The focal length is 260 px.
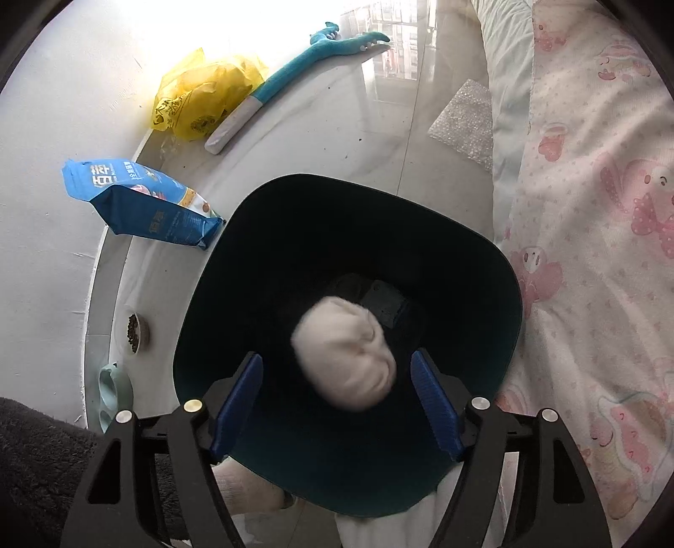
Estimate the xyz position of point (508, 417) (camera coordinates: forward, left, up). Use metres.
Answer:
(0.068, -0.061, -0.047)

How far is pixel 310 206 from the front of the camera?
0.195m

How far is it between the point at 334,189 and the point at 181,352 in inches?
6.80

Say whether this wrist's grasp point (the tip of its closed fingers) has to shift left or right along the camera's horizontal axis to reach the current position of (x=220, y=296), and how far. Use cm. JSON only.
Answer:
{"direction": "left", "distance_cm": 9.6}

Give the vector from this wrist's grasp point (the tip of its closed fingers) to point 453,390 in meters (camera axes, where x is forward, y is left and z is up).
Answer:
(-0.048, -0.041, -0.002)

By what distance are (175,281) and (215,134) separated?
0.377 m

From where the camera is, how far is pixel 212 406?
72 millimetres

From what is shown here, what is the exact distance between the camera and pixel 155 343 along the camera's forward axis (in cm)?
51.5

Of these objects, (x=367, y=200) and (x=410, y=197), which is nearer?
(x=367, y=200)

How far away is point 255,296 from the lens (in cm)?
24.8

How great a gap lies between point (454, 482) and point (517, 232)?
185 mm

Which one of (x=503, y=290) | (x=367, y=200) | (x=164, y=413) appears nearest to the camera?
(x=503, y=290)

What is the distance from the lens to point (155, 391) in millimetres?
500

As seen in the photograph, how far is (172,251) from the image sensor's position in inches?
21.22

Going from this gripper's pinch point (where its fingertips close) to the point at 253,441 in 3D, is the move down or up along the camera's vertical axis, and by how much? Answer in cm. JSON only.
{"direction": "down", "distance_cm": 9.7}

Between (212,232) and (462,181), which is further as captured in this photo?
(212,232)

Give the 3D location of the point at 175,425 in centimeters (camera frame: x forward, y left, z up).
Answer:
(5.8, 4.8, -4.2)

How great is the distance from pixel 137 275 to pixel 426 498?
30.05 inches

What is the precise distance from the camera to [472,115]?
448 mm

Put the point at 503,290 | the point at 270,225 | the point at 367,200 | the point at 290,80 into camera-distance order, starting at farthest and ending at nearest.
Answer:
the point at 290,80, the point at 270,225, the point at 367,200, the point at 503,290

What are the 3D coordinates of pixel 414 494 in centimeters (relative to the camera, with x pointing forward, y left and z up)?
(13.1, -5.5, -14.7)

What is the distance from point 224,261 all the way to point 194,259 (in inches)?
16.03

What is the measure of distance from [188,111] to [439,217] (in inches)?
25.80

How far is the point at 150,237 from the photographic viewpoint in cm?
37.4

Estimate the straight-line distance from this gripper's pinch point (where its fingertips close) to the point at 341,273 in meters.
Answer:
0.302

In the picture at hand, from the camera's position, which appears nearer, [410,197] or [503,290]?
[503,290]

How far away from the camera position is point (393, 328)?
405 millimetres
